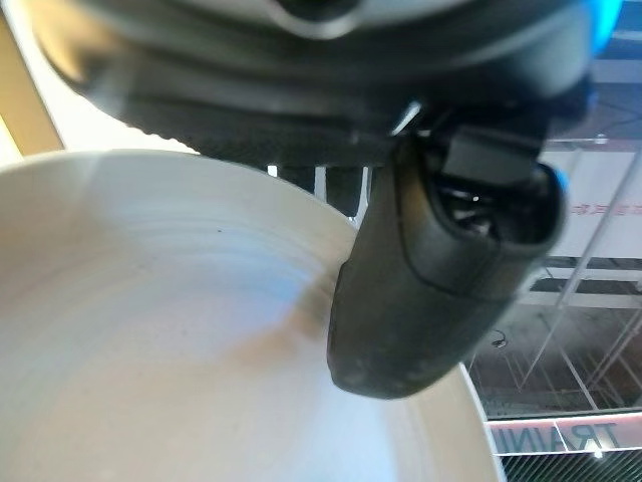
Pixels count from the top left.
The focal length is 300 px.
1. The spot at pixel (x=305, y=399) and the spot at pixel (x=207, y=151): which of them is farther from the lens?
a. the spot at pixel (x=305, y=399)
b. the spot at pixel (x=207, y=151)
a.
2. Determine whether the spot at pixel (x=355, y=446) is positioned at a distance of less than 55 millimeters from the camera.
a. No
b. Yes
a.
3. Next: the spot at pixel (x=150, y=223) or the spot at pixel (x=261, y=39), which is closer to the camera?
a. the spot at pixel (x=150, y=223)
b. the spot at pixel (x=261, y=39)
b.
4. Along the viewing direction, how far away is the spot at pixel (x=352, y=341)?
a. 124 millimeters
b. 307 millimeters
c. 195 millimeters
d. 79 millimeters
d.
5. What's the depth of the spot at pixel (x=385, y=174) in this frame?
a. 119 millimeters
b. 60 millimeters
b.
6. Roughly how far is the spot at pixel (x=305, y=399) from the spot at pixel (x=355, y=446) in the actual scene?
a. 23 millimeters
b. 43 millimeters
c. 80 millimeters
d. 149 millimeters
a.
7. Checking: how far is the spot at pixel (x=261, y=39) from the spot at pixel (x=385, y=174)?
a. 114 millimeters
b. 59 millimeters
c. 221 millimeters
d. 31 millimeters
d.
